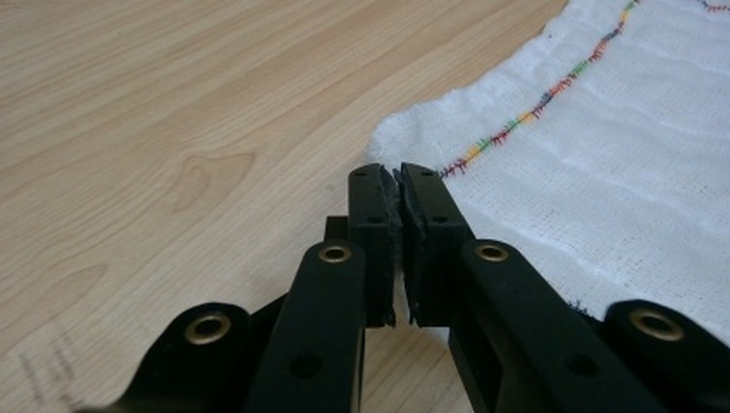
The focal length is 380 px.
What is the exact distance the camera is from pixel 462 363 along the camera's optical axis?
7.9 centimetres

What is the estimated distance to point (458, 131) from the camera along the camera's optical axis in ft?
0.535

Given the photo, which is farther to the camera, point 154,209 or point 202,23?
point 202,23

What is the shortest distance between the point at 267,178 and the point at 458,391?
4.05 inches

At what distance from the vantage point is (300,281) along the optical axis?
0.068 metres

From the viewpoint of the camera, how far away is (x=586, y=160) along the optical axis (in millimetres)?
162

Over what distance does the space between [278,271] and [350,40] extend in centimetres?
12.5

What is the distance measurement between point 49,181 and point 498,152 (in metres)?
0.182

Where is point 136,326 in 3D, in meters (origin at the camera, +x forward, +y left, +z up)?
(0.121, 0.075, -0.039)

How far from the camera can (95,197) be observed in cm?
14.3

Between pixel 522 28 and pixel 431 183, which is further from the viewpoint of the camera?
pixel 522 28

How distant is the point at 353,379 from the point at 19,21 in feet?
0.816

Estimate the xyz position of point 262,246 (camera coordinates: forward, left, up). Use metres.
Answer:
(0.136, 0.037, -0.015)

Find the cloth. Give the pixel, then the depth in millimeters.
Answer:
(620, 155), 164 millimeters

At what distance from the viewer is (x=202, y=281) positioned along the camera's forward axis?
0.129 meters

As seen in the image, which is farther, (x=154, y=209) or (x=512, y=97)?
(x=512, y=97)

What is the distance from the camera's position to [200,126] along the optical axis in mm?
161

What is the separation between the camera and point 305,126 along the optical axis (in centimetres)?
16.3
